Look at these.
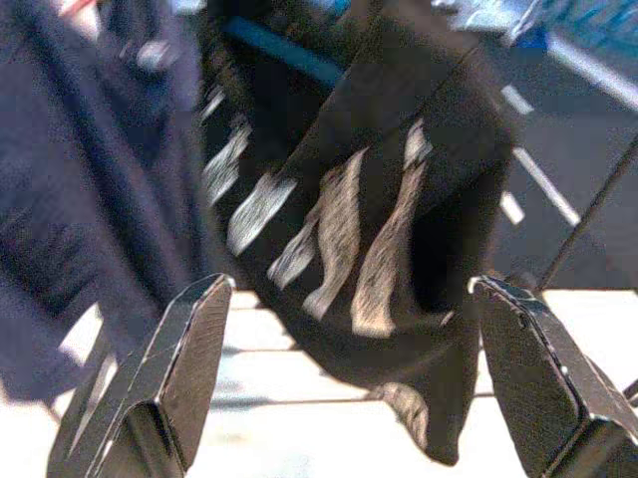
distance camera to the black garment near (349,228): 29 cm
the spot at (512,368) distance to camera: 9 cm
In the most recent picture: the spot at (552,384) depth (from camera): 8 cm
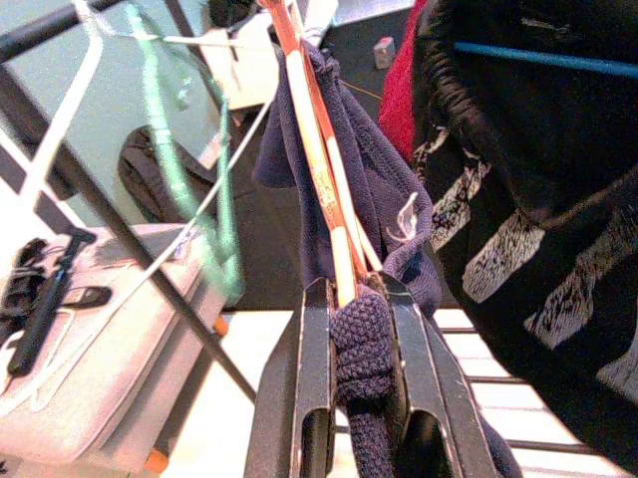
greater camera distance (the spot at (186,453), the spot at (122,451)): The spot at (186,453)
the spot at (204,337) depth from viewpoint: 53 cm
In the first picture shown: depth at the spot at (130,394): 7 cm
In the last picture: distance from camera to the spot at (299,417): 6 cm
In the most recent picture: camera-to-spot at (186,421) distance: 106 cm
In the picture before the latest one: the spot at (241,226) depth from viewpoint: 44 cm
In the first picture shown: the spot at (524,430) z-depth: 8 cm
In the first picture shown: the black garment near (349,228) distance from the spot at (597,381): 23 cm
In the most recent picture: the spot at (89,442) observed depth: 70 cm
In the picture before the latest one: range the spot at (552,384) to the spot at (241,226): 39 cm
